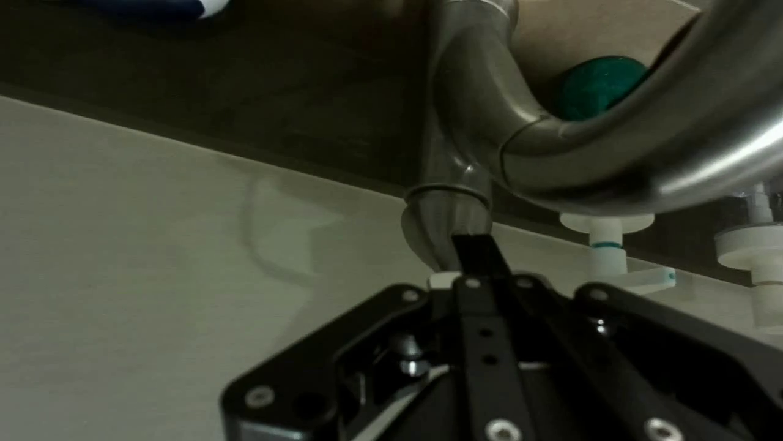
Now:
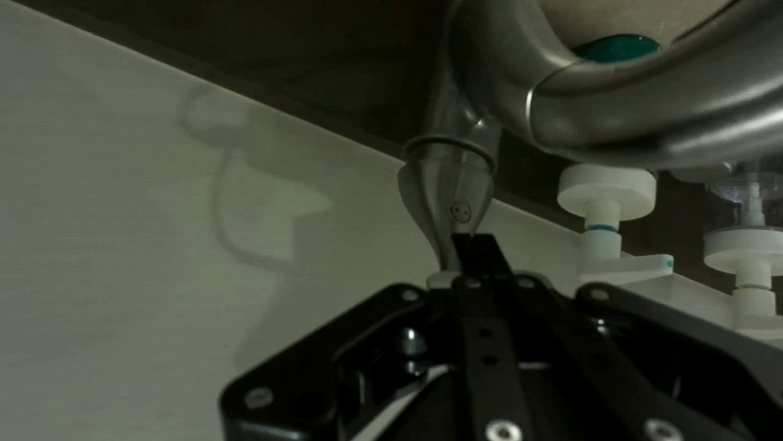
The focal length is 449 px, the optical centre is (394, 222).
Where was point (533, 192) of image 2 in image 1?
[536, 214]
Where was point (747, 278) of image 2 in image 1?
[764, 275]
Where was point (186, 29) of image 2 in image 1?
[198, 110]
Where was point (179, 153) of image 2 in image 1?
[203, 222]
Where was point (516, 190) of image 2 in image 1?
[522, 214]
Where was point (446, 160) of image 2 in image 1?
[443, 206]
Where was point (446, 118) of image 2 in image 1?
[439, 167]
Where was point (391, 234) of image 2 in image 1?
[406, 271]
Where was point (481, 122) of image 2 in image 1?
[470, 168]
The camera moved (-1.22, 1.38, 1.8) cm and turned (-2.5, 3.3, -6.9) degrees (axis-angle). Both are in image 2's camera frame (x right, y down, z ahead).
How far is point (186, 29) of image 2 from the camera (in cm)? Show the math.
Same point in image 1: (198, 110)
Lens distortion: small
Corrected for the turn = (198, 110) rotated by (2.5, -3.3, 6.9) degrees = (180, 60)
Disparity in y = 60 - 29 = 31 px
Pixels from centre = 60 - 222 = -162 px
Depth = (focal length * move down - pixels from centre * move ahead) / disparity = (449 * 1.38 - (-162) * 1.8) / 31 = (619.62 - (-291.6)) / 31 = 911.22 / 31 = 29.4 cm
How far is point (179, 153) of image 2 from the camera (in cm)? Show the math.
Same point in image 1: (203, 222)
Lens distortion: small
Corrected for the turn = (203, 222) rotated by (2.5, -3.3, 6.9) degrees = (174, 177)
Disparity in y = 177 - 153 = 24 px
Pixels from centre = 177 - 222 = -45 px
Depth = (focal length * move down - pixels from centre * move ahead) / disparity = (449 * 1.38 - (-45) * 1.8) / 24 = (619.62 - (-81)) / 24 = 700.62 / 24 = 29.2 cm
